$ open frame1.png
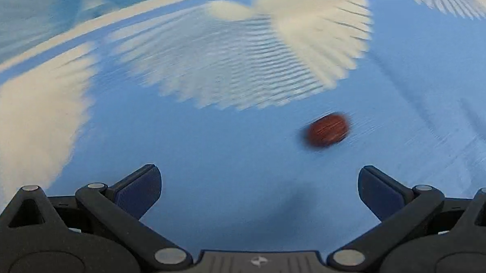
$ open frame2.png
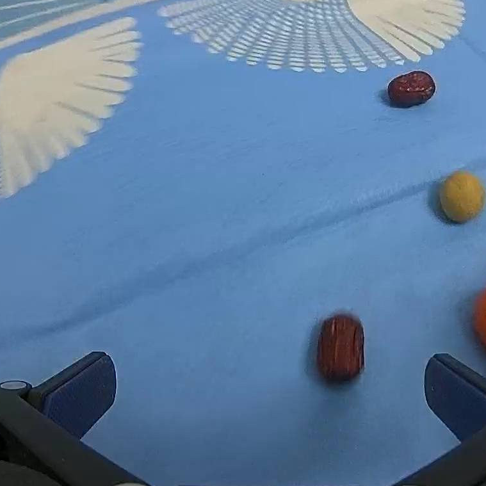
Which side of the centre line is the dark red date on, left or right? right
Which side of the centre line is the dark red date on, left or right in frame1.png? right
